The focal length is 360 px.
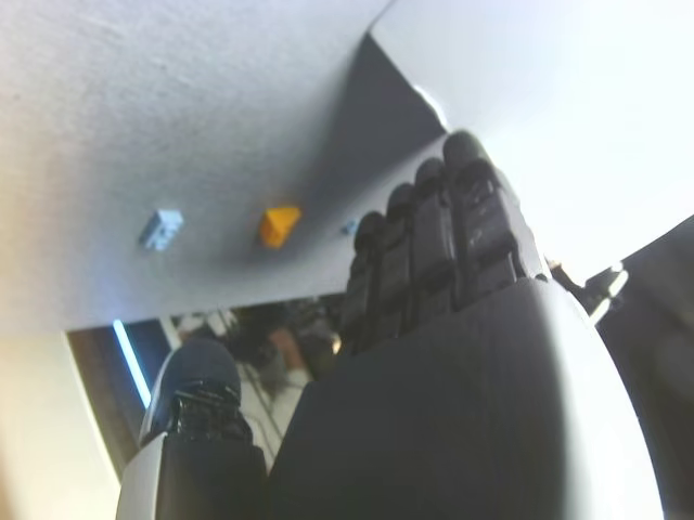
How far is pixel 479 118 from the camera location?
0.174 meters

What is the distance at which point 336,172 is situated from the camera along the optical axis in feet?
1.057

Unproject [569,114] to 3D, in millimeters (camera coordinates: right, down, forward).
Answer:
(86, -71, 155)

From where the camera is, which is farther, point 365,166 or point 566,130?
point 365,166

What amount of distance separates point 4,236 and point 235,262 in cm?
18.6

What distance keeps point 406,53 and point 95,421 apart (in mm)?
580

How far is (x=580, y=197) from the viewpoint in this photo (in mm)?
153

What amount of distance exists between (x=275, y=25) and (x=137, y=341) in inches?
22.87

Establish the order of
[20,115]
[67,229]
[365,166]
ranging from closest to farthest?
[20,115] < [67,229] < [365,166]

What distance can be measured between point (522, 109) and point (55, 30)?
0.194 m

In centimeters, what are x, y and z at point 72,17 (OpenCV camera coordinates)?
(-11.4, -9.9, 13.2)

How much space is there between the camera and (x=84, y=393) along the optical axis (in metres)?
0.489

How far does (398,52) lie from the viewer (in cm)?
19.6

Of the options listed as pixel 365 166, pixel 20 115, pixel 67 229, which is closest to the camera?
pixel 20 115

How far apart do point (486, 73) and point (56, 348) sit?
2.075ft

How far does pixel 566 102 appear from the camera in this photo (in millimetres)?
155

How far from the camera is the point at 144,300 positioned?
1.135 feet

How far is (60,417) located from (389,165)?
1.731 ft

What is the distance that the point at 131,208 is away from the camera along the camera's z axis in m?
0.234

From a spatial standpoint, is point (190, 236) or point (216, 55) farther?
point (190, 236)

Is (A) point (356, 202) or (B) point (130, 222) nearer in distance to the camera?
(B) point (130, 222)

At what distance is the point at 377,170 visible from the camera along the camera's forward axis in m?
0.356

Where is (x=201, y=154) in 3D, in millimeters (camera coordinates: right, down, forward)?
(-107, -77, 224)
